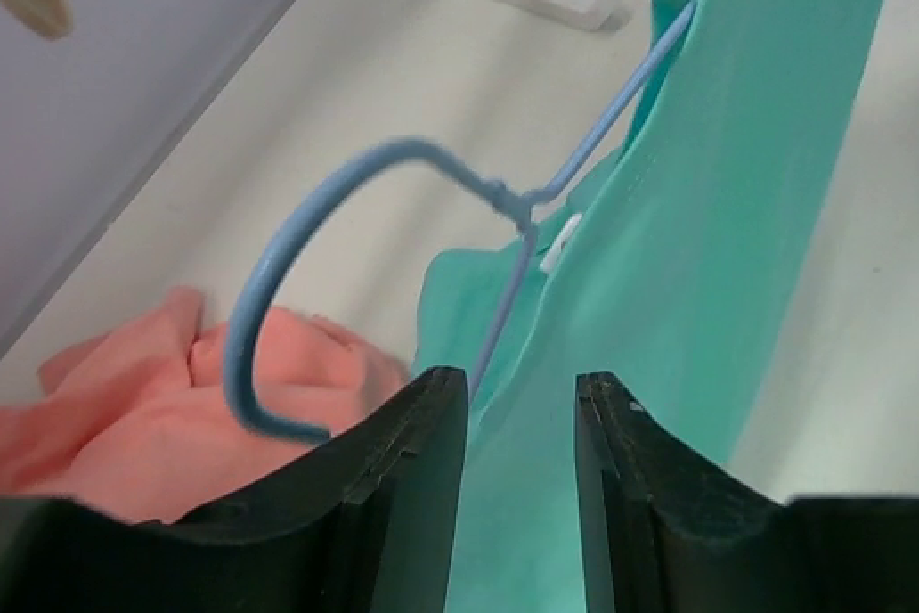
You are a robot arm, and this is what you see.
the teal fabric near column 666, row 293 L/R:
right
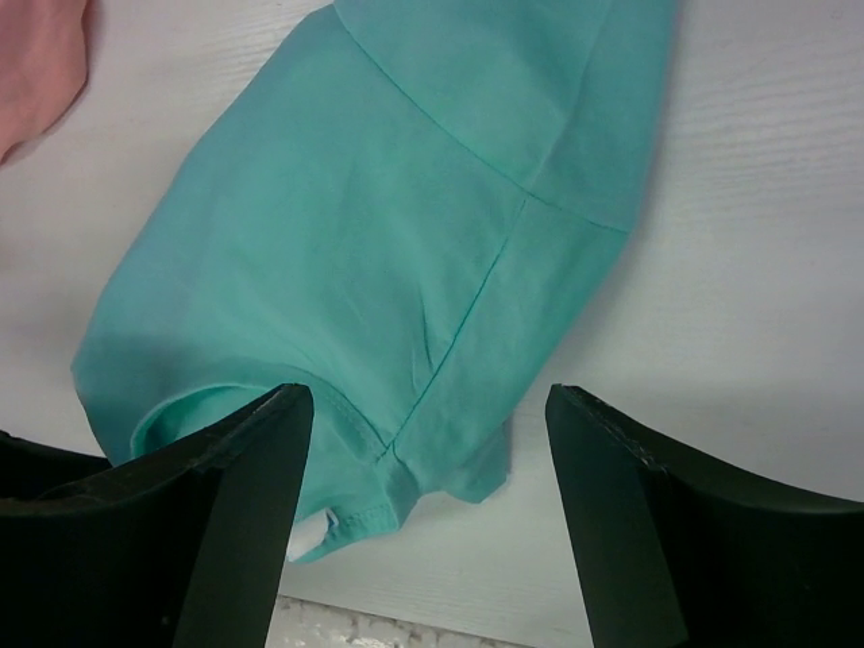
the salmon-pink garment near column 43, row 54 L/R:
left
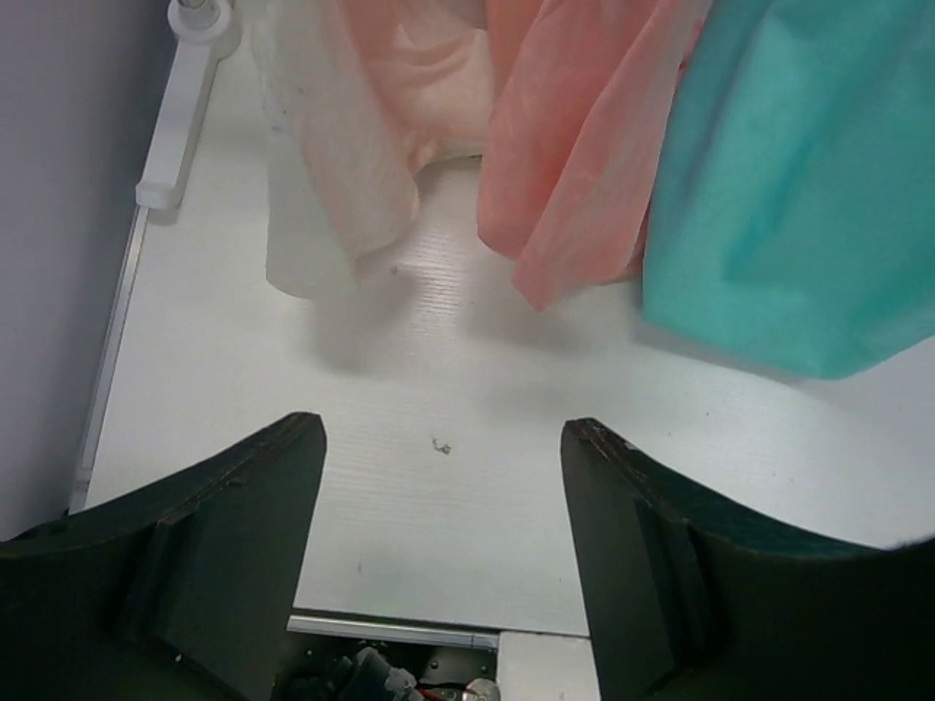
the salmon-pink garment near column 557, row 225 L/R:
right
